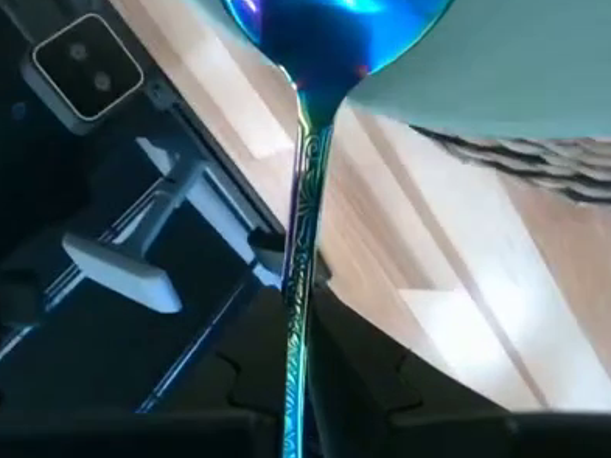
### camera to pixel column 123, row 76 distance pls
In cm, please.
25.1 centimetres

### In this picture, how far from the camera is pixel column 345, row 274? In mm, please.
311 millimetres

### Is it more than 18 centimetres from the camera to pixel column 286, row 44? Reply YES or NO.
NO

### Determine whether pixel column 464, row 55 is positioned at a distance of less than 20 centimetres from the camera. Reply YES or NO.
YES

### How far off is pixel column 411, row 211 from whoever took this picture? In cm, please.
23.8 centimetres

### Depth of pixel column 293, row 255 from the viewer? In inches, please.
4.0 inches

